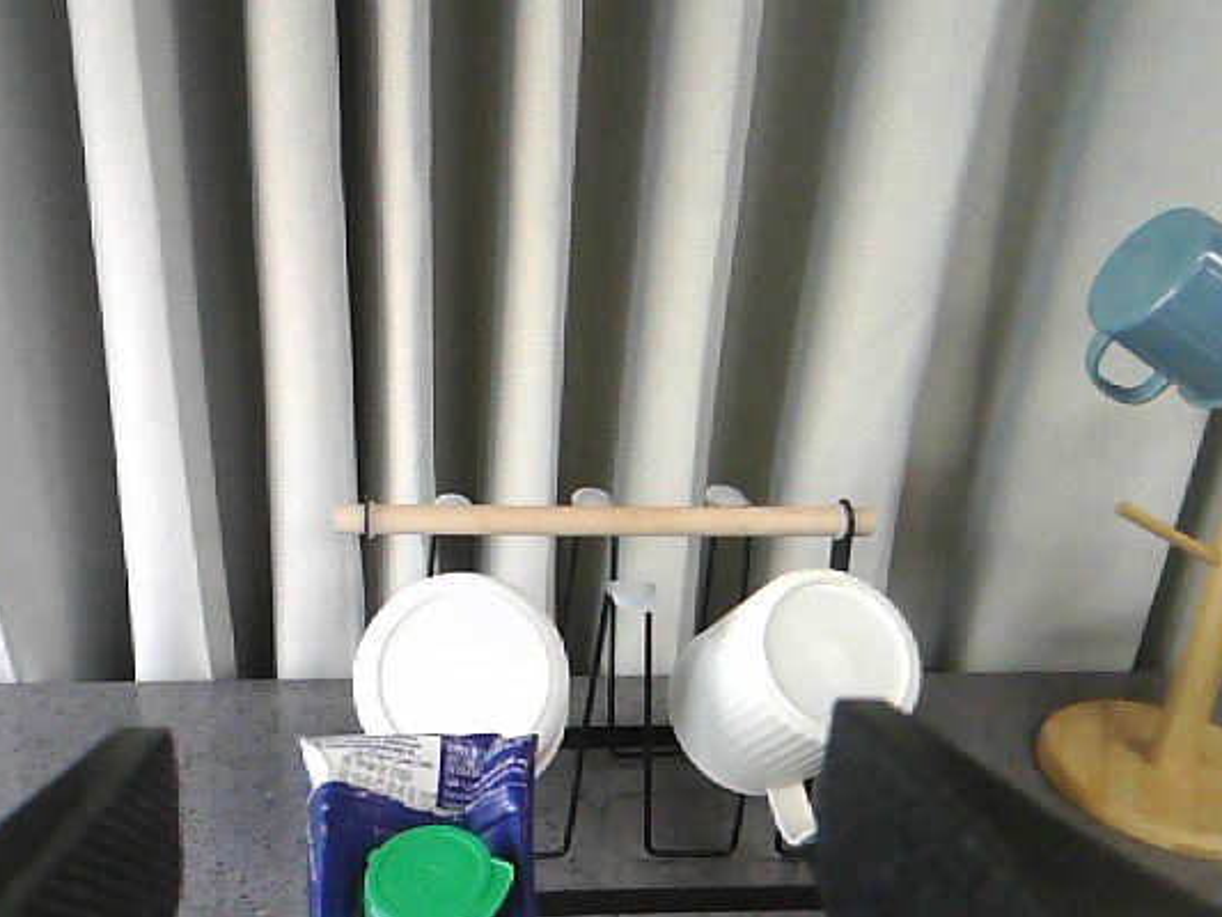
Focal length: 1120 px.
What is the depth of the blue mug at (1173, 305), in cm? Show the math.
Physical size ≈ 8.0 cm
Edges: (1173, 209), (1173, 383)
Apparent size = 383 − 209 = 174 px
Depth = focal length × physical size ÷ apparent size = 1120 × 8.0 ÷ 174 = 51.5 cm
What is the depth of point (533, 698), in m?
0.440
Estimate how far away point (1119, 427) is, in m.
0.659
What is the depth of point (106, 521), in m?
0.666
